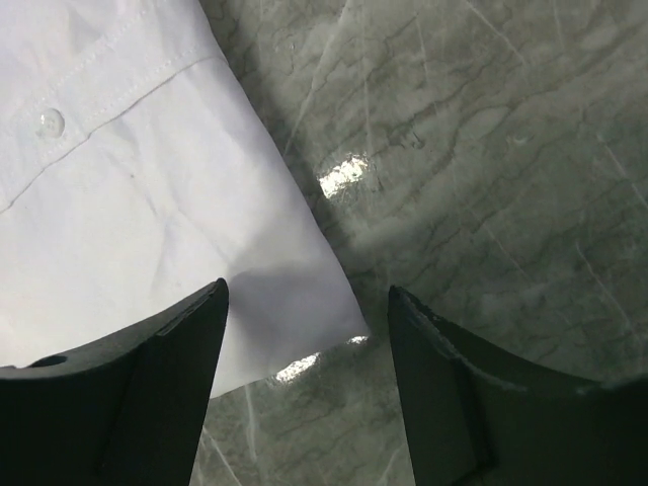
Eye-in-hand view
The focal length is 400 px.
Is the spot at [150, 269] farther from the camera than the spot at [487, 177], or is it the other way around?
Answer:
The spot at [150, 269]
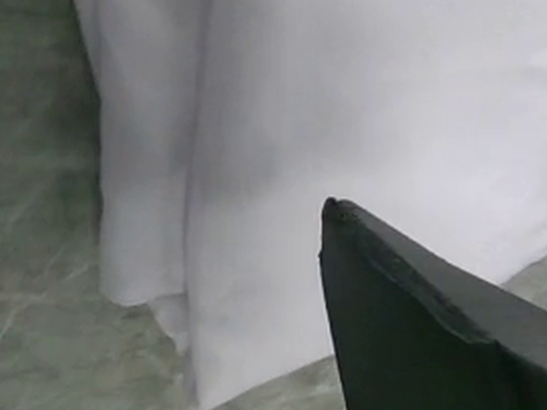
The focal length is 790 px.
Is the spot at [471, 292] farther from the camera than the spot at [541, 218], or is it the other way around?
Answer:
The spot at [541, 218]
